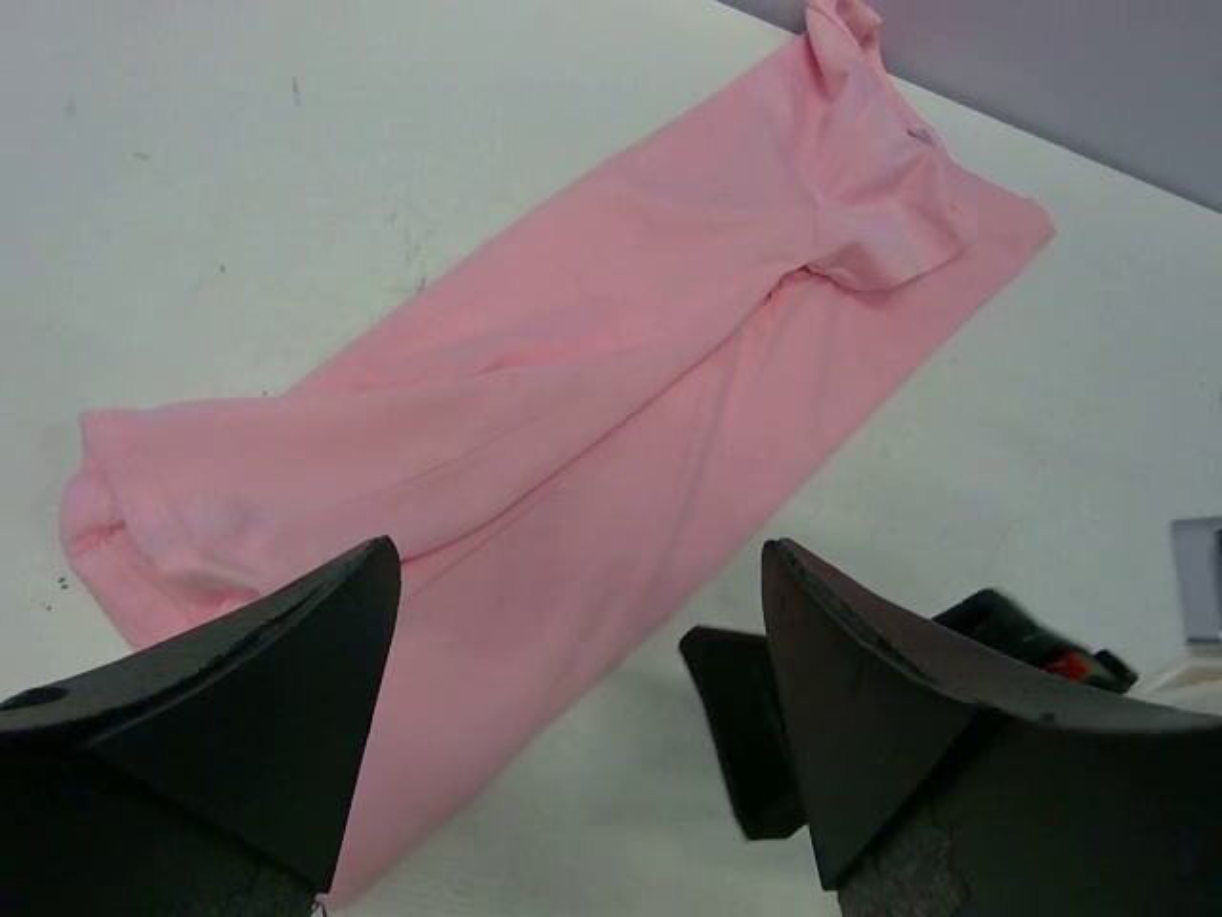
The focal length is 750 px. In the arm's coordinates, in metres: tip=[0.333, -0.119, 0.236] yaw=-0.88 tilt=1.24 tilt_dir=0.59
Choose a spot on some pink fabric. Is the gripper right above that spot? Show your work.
Pink fabric: at (587, 411)
Spot straight below the gripper: (464, 653)
Offset right in the image ≈ 0.054 m
Offset up in the image ≈ 0.125 m
Image right, in the arm's axes = (cos(yaw), sin(yaw)) = (cos(-0.88), sin(-0.88)) = (0.637, -0.771)
Image up, in the arm's axes = (-sin(yaw), cos(yaw)) = (0.771, 0.637)
Move = offset right × image right + offset up × image up = 0.054 × (0.637, -0.771) + 0.125 × (0.771, 0.637) = (0.131, 0.038) m
New position = tip + move = (0.333, -0.119) + (0.131, 0.038) = (0.464, -0.081) m
Distance to move = √(0.131² + 0.038²) = 0.136 m
Lined up (within 0.02 m)? 0.136 ≥ 0.02, so no
